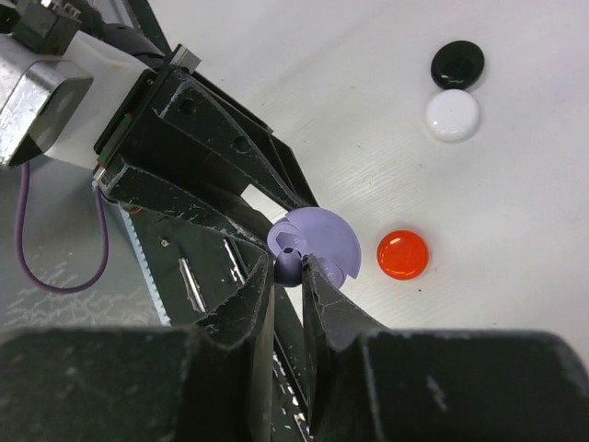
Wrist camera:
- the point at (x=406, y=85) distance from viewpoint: 38 centimetres
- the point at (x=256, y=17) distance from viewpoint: 45 centimetres
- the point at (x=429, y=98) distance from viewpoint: 37 centimetres
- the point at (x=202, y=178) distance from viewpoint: 21 centimetres
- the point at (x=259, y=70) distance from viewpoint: 44 centimetres
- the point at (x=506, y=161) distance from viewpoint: 34 centimetres
